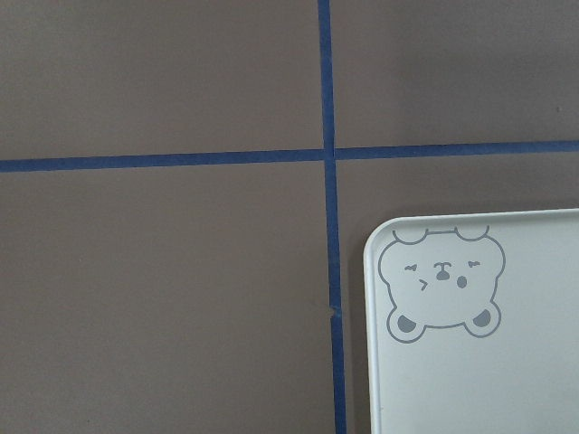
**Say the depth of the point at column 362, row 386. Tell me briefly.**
368 millimeters from the camera.

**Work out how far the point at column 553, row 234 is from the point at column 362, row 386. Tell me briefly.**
About 216 millimeters apart.

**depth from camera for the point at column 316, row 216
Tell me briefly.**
Maybe 362 millimeters.

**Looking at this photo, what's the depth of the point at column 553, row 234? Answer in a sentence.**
I'd estimate 372 millimeters.

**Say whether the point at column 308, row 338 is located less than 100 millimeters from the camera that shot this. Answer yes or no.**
no

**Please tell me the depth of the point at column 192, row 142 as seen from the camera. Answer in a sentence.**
The point at column 192, row 142 sits about 355 millimeters away.

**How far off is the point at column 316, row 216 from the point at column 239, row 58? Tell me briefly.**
About 149 millimeters.

